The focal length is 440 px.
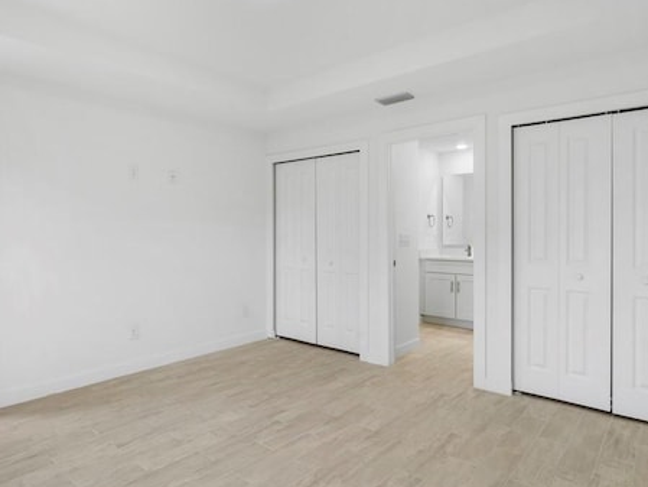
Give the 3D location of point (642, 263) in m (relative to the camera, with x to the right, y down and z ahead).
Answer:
(2.19, 0.14, 3.33)

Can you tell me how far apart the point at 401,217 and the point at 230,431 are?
2.96 m

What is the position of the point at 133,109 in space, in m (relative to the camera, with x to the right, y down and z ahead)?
(-1.84, -1.29, 4.03)

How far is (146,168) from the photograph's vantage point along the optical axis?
418 cm

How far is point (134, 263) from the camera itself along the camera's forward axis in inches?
162

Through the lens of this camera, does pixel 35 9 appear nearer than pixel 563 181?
Yes

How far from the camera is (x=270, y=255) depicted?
554 cm

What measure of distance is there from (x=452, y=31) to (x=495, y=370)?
270cm

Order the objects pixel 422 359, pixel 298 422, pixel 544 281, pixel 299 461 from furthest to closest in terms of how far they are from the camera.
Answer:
pixel 422 359 → pixel 544 281 → pixel 298 422 → pixel 299 461

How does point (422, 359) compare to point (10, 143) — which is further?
point (422, 359)

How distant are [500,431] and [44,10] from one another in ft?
13.5

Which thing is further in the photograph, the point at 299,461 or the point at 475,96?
the point at 475,96

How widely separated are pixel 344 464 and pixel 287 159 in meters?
3.60

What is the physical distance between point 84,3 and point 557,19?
294 cm

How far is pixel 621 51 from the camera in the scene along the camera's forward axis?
3.25 m

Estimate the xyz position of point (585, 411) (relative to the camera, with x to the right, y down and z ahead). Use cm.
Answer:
(191, 124, 353)

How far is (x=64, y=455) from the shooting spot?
2541 millimetres

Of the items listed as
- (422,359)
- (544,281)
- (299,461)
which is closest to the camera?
(299,461)

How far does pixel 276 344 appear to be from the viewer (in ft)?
17.2

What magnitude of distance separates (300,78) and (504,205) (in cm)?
214

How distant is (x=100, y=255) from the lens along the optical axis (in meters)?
3.83

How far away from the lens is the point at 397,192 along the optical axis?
480 centimetres

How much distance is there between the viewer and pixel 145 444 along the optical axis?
2.73 meters
